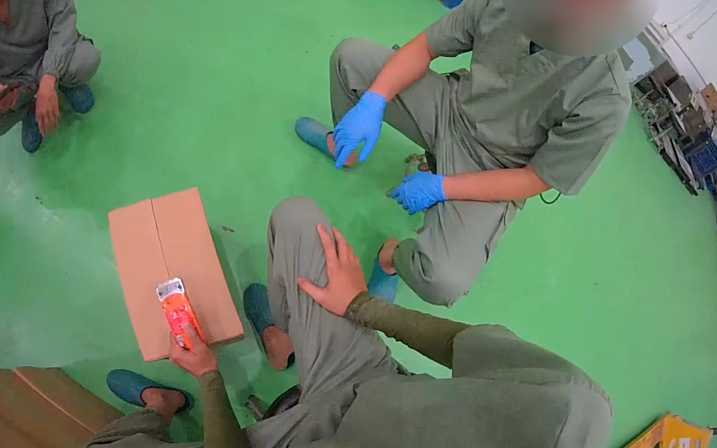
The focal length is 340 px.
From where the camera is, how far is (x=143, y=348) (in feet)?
1.950

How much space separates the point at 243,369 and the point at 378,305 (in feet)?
1.955

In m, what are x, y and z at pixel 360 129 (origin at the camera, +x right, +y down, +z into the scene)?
(0.004, -0.219, 0.770)

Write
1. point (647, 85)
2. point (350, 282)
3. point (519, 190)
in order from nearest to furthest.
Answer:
point (350, 282)
point (519, 190)
point (647, 85)

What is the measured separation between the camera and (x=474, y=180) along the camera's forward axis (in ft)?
2.566

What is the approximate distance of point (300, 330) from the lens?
63.5 cm

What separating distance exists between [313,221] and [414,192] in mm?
325

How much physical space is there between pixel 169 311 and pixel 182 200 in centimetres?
27.7

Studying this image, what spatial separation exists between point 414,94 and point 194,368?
0.844 m

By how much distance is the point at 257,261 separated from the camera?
103.4 centimetres

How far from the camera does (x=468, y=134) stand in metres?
0.811

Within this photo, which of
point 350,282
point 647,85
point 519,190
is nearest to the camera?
point 350,282

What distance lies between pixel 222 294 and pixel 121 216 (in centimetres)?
30.8

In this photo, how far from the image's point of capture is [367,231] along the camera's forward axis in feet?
4.043

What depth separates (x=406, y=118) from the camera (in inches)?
35.26

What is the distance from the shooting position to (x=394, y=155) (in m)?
1.528

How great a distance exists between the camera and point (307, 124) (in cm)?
122.2

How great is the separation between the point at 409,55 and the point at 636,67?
9.563 ft

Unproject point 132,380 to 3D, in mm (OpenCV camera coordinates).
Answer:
(-628, 450, 726)

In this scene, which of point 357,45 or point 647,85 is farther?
point 647,85

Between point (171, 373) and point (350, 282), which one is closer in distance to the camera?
point (350, 282)

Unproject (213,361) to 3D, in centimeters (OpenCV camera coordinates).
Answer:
(-27.8, 26.7, 57.6)
